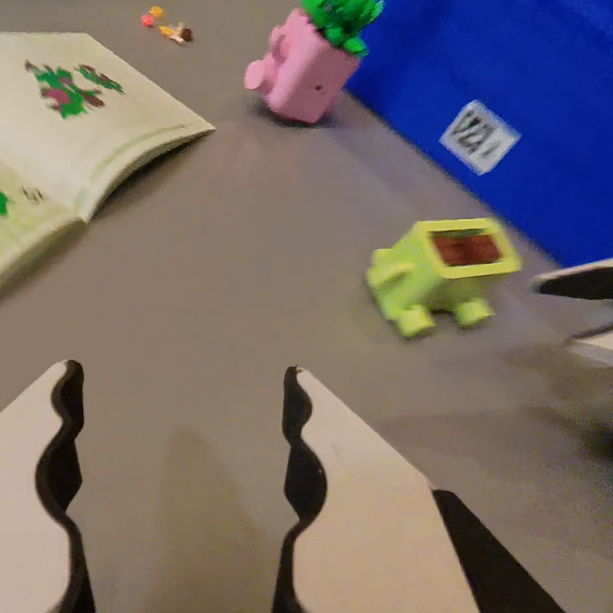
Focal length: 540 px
Tell me the distance from the camera to pixel (43, 17). I need it in centimetres. No need to be exact. Leave out the unit. 35
Identify whichever of pixel (595, 459) and pixel (315, 593) lies farther from the camera. pixel (595, 459)
If I'm looking through this camera, how far away is pixel (233, 64), in centimetres? No need to be exact. Leave out the unit. 42
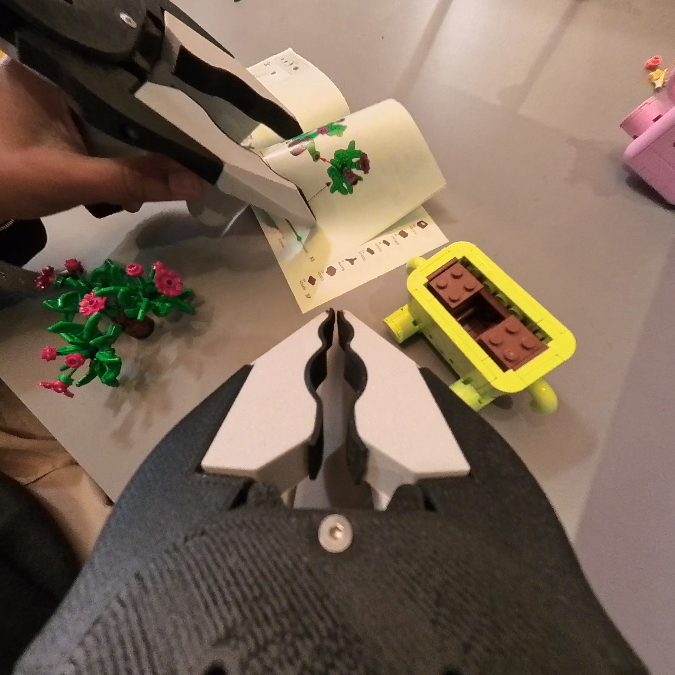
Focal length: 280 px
Tell me the distance from the camera to pixel (529, 441). I need it in centimetres. No need to be exact. Leave out the unit. 13
Identify whichever of pixel (582, 283) and pixel (435, 576) lies farther from the camera. pixel (582, 283)
If I'm looking through this camera, how far away is pixel (12, 630), in centimetres? No need to be exact. Leave out the unit. 14
